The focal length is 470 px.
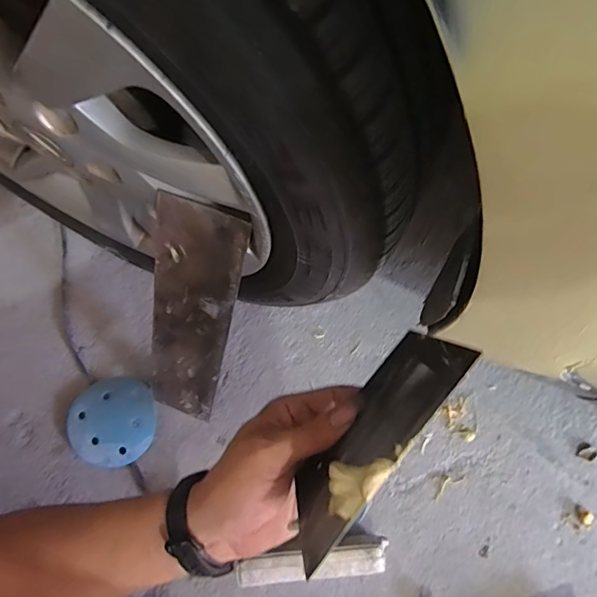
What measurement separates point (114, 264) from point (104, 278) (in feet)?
0.08

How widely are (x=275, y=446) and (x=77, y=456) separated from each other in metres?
0.42

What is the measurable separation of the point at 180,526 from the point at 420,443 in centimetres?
40.7

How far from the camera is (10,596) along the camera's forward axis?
0.32m

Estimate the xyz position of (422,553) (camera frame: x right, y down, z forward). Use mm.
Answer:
(155, 318, 583)

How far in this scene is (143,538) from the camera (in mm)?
303

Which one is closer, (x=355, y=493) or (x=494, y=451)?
(x=355, y=493)

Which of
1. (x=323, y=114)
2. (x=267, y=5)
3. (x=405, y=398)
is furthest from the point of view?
(x=405, y=398)

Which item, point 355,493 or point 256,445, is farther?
point 256,445

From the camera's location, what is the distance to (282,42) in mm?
207

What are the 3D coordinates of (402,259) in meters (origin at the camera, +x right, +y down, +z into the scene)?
(0.156, -0.058, 0.702)

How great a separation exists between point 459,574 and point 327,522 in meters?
0.43

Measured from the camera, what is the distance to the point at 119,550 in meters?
0.30

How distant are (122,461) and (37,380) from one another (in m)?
0.16

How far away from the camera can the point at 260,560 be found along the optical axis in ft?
1.71

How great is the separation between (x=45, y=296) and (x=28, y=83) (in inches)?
15.43

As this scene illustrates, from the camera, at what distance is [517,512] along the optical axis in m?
0.60

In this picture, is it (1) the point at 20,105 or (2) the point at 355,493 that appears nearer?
(2) the point at 355,493

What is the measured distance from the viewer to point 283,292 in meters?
0.47

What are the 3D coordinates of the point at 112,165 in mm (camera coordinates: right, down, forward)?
(-165, -117, 413)

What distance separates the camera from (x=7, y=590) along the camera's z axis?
0.32m

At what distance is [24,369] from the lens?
62.5 cm

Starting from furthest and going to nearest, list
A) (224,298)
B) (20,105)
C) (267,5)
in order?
(224,298) → (20,105) → (267,5)
